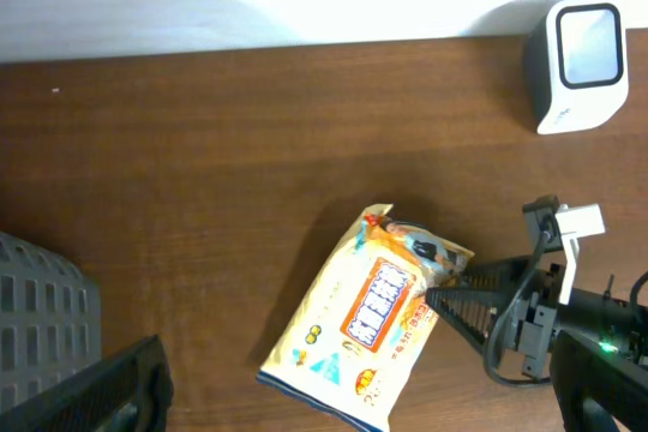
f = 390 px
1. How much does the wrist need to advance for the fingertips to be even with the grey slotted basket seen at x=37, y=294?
0.174 m
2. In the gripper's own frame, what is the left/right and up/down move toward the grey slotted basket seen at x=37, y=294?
left 0.256 m, then down 0.116 m
